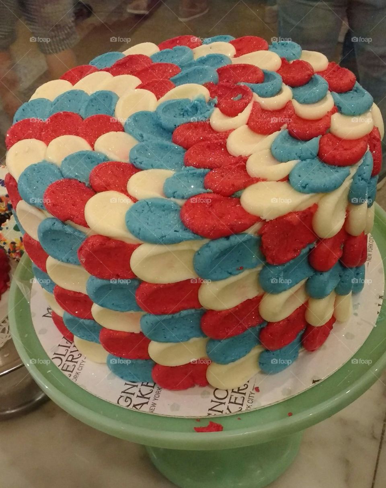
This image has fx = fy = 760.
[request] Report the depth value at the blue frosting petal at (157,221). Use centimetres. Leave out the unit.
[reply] 44.6
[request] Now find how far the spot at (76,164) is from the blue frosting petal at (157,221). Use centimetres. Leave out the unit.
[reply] 8.1
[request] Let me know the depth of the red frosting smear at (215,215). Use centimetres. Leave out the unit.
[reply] 44.3
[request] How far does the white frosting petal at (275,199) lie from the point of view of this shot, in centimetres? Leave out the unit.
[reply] 44.7
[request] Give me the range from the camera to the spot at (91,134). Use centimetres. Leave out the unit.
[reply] 51.5
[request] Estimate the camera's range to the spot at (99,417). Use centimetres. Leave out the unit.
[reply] 49.8
